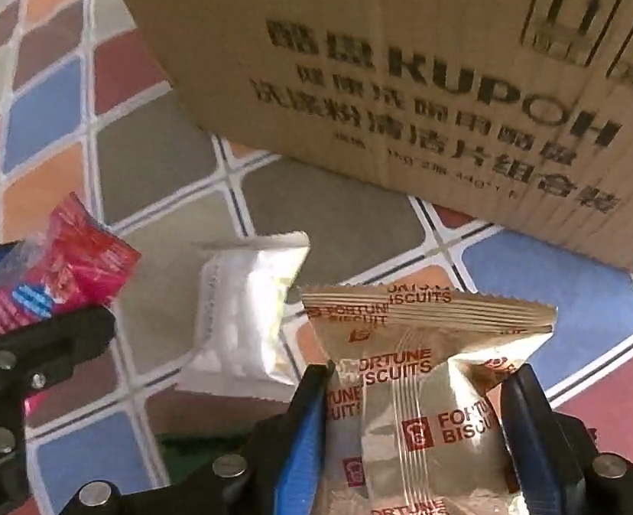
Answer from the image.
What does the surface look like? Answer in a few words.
Multicoloured diamond check pattern
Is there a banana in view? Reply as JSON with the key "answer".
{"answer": "no"}
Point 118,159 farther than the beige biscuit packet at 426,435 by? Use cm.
14.1
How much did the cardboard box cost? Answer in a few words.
Can't tell from the photo
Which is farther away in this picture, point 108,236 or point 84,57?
point 84,57
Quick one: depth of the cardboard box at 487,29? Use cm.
9.2
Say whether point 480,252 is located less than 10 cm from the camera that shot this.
No
